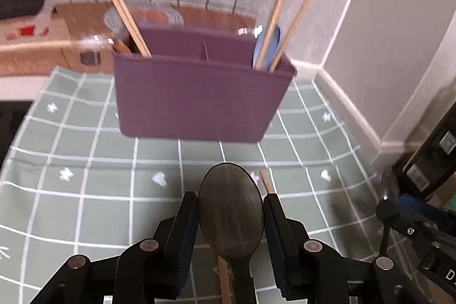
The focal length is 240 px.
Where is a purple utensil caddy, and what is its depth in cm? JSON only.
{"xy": [199, 88], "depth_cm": 23.5}
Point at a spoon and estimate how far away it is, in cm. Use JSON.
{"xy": [229, 200], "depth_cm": 12.6}
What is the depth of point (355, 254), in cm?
21.4
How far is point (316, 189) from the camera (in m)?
0.273
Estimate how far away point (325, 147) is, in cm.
32.7
